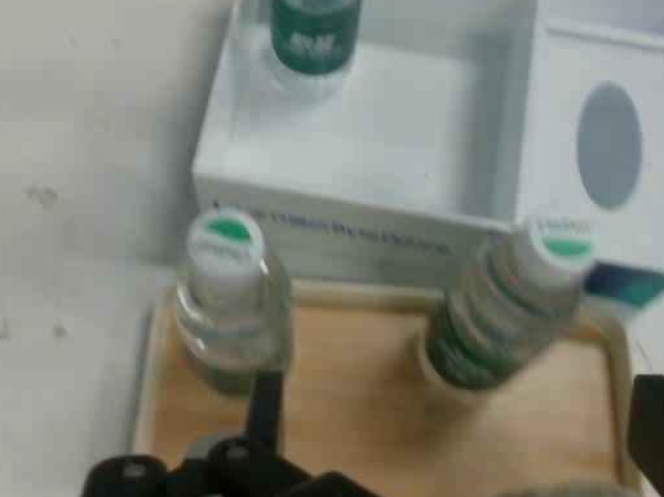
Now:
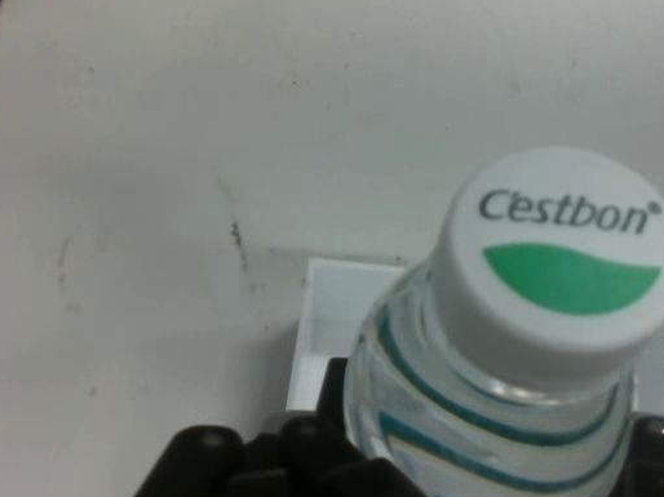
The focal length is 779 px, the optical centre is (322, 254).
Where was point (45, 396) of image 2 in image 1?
[26, 51]
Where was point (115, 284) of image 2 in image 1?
out of view
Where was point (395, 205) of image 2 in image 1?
out of view
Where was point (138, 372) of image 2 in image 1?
[106, 39]
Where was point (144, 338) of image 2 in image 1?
[111, 13]
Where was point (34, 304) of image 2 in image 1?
out of view
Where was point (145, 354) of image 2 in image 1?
[112, 25]
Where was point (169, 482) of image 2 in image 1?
on the gripper
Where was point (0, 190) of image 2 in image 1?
out of view
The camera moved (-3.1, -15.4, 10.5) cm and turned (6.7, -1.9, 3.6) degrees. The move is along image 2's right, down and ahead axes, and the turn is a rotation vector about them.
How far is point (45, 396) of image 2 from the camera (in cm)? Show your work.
In image 1: (26, 51)
Lens distortion: small
With the camera's turn undone = (26, 51) rotated by (-6.7, 1.9, -3.6) degrees = (52, 165)
Parallax in y = 165 - 396 = -231 px
Pixels from centre = 165 - 254 = -89 px
Depth = (focal length * move down - pixels from centre * move ahead) / parallax = (779 * (-15.4) - (-89) * 10.5) / (-231) = (-11996.6 - (-934.5)) / (-231) = -11062.1 / (-231) = 47.9 cm
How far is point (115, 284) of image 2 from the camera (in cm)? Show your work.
In image 1: out of view, so can't triangulate
Depth ~ 51.8 cm
